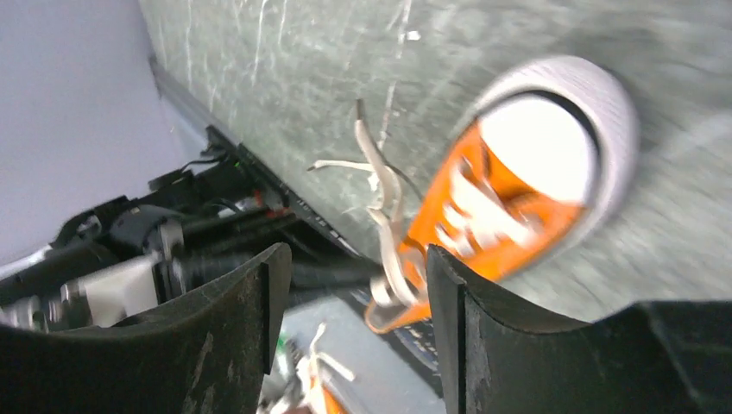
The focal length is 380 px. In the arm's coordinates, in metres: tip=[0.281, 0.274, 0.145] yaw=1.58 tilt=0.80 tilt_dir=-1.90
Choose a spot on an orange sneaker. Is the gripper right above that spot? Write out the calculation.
Orange sneaker: pixel (532, 178)
Spot straight below the gripper: (467, 178)
Error right in the image ~ 0.028 m
Error up in the image ~ 0.007 m
Image right, in the arm's axes = (cos(yaw), sin(yaw)) = (cos(1.58), sin(1.58)) = (-0.009, 1.000)
Image up, in the arm's axes = (-sin(yaw), cos(yaw)) = (-1.000, -0.009)
Move = error right * image right + error up * image up = 0.028 * (-0.009, 1.000) + 0.007 * (-1.000, -0.009) = (-0.007, 0.028) m
Target = tip + move = (0.281, 0.274) + (-0.007, 0.028) = (0.274, 0.302) m
Distance to move = sqrt((-0.007)**2 + 0.028**2) = 0.029 m
Lined up (within 0.02 m)? 0.029 >= 0.02, so no
